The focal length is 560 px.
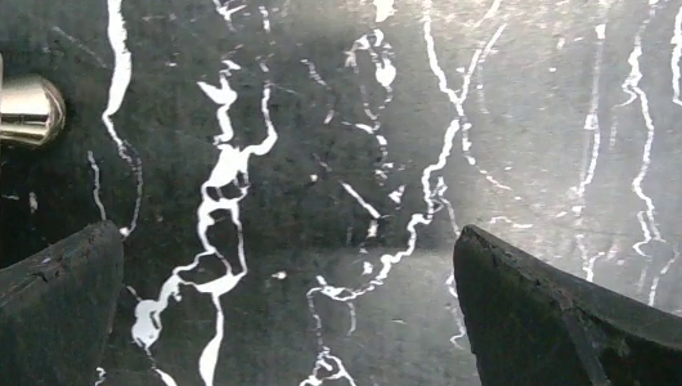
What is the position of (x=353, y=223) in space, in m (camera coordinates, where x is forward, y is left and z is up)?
(0.201, -0.004, -0.011)

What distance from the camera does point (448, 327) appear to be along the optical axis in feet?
0.690

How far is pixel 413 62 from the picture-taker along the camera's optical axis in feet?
0.609

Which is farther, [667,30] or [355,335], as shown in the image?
[355,335]

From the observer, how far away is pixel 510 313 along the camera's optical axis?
116mm

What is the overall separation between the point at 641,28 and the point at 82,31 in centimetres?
18.5

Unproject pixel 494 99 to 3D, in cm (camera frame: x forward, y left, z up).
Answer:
(18.8, -5.1, 3.1)

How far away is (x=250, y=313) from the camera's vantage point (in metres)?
0.211

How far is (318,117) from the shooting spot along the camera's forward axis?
7.53 inches

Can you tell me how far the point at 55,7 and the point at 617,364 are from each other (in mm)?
193

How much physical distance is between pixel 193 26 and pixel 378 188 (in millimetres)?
85

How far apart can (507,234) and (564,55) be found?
6.3 cm

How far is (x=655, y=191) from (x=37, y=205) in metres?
0.221

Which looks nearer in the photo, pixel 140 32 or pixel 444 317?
pixel 140 32

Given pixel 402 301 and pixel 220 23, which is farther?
pixel 402 301

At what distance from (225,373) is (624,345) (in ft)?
0.563

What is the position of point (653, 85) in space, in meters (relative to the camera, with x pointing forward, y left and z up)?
(0.186, -0.100, 0.035)

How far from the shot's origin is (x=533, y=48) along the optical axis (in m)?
0.184

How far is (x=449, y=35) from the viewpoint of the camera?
18.3 cm

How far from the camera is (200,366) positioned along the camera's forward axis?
0.218 meters

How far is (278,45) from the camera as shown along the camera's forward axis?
18.5cm
